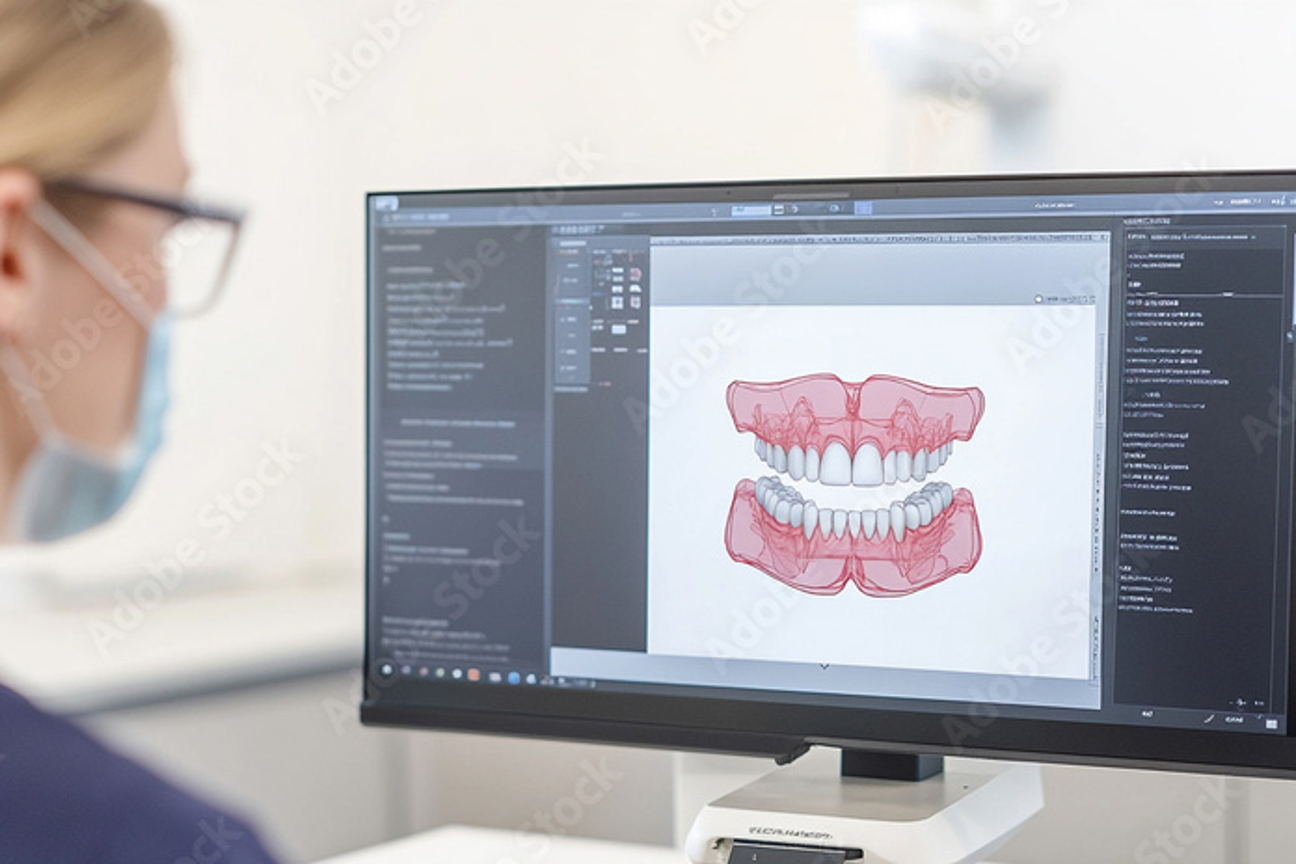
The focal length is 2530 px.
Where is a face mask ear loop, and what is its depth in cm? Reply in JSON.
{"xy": [92, 259], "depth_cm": 97.2}
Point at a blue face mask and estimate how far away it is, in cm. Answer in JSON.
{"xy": [71, 464], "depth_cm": 104.8}
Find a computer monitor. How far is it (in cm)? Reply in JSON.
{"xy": [853, 470], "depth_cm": 126.2}
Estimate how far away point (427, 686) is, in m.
1.350
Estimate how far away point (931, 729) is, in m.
1.254
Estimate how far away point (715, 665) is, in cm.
129.7
